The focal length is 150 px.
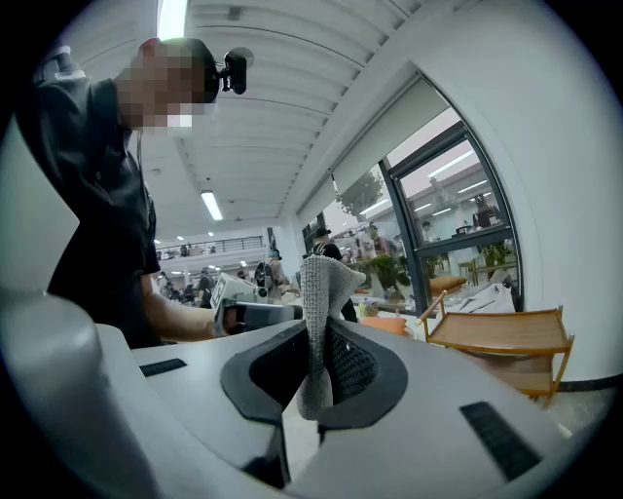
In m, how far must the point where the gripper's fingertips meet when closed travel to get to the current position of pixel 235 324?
0.15

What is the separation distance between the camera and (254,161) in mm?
1987

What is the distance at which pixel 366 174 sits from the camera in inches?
64.43

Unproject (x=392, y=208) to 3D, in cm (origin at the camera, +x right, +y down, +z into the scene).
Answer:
(81.4, -43.9, 143.8)

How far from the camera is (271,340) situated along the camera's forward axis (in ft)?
0.23

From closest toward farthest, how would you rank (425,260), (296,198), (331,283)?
(331,283) → (425,260) → (296,198)

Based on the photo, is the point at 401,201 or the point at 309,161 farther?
the point at 309,161

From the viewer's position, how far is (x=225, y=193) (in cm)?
253.5

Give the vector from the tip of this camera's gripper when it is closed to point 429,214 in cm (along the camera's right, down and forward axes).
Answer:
(100.0, -35.4, 98.0)

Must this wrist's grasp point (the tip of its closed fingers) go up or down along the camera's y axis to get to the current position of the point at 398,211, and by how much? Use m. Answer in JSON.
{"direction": "up", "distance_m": 0.422}

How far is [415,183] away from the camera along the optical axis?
1145mm

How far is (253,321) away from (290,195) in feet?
10.65

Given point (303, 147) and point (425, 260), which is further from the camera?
point (303, 147)

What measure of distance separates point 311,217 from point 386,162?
1.98 metres

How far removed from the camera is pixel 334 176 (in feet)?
6.95

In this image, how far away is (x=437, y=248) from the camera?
3.399 ft

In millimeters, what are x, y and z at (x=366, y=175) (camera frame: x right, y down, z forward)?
(609, -892, 1633)

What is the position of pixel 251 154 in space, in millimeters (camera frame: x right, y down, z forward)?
(-948, -1389, 1839)

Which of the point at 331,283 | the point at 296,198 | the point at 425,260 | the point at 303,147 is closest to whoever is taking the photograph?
the point at 331,283

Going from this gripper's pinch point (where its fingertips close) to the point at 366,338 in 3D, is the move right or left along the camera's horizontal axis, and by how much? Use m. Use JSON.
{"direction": "right", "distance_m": 0.035}

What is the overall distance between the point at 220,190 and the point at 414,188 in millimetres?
3048

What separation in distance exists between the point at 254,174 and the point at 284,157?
63.7 cm

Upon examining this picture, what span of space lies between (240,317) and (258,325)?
0.03m

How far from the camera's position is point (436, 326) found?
595 millimetres

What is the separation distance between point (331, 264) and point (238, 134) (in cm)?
221.5

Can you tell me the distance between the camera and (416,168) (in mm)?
1093
